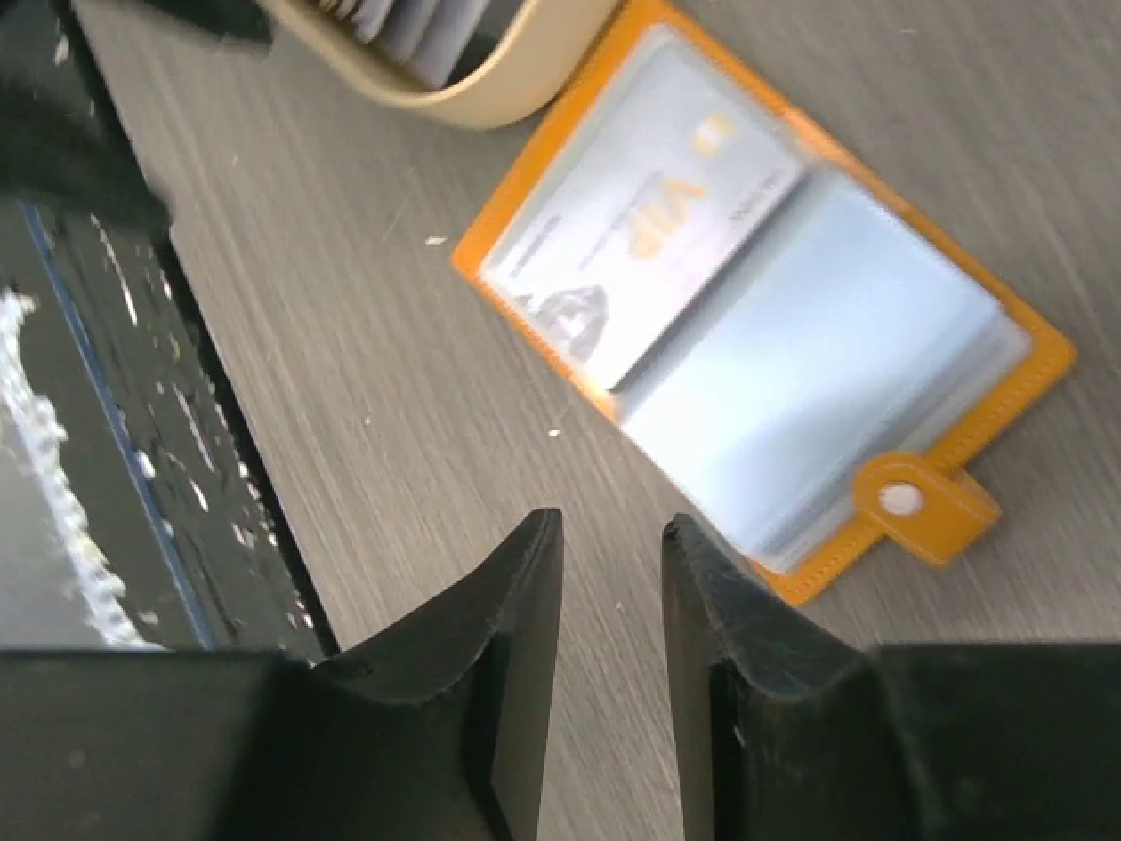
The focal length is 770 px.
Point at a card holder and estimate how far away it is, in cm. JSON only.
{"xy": [771, 347], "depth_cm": 21.3}
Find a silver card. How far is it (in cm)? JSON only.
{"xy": [677, 168], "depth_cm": 21.9}
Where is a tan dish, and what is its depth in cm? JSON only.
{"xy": [513, 84], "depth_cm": 21.3}
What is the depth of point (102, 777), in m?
0.031
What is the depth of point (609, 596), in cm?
25.6
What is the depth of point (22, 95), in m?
0.122
